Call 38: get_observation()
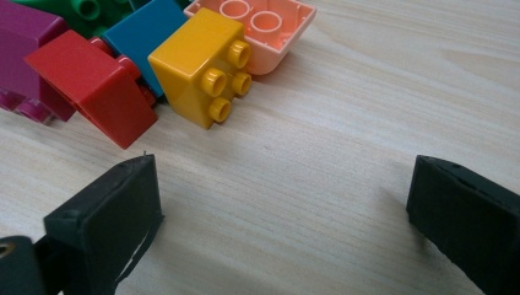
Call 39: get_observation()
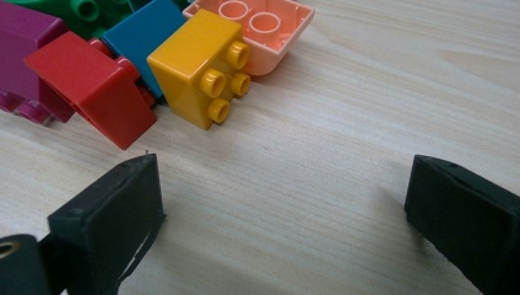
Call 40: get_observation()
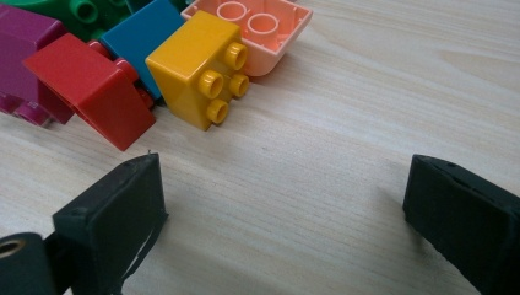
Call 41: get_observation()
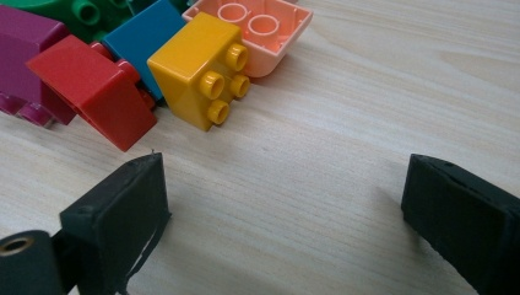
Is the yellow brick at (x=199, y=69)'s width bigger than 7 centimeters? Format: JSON {"result": false}
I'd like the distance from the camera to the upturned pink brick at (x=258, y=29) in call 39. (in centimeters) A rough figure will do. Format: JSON {"result_cm": 12}
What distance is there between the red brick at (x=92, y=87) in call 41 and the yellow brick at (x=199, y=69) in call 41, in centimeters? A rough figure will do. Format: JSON {"result_cm": 4}
